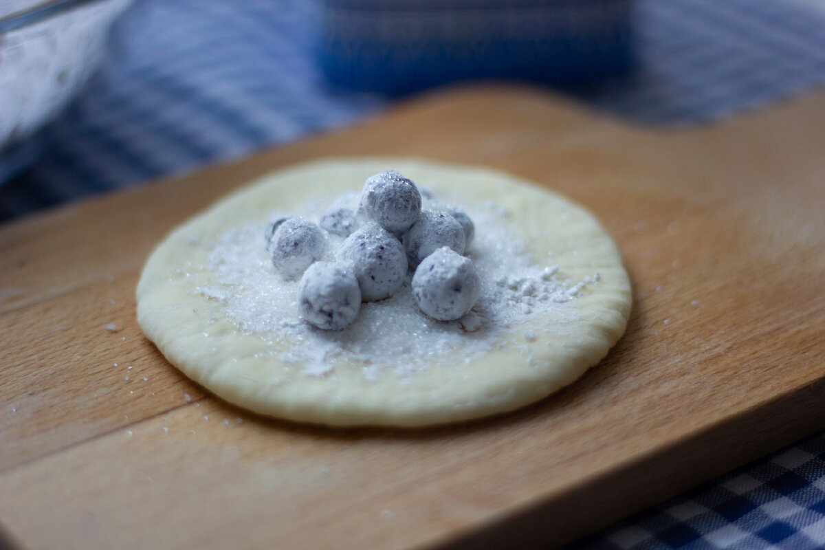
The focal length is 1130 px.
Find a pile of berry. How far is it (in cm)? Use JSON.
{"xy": [378, 254], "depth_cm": 23.2}
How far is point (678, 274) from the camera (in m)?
0.26
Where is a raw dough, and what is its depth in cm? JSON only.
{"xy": [384, 368], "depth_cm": 22.4}
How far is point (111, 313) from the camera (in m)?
0.25
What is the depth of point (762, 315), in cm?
24.4
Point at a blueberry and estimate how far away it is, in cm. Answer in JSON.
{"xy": [375, 260], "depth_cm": 23.1}
